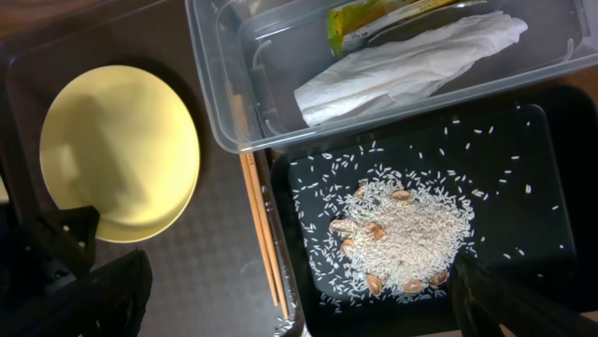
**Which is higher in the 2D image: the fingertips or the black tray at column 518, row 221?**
the black tray at column 518, row 221

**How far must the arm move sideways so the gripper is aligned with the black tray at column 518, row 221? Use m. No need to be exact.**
0.21 meters right

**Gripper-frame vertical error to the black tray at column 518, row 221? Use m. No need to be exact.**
0.09 meters down

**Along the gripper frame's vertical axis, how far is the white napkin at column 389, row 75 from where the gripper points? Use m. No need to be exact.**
0.03 meters up

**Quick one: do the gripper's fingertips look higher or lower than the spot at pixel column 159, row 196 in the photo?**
lower

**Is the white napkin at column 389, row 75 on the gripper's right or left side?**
right

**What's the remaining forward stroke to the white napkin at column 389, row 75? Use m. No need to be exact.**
0.20 meters

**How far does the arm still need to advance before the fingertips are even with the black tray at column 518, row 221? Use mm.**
167 millimeters

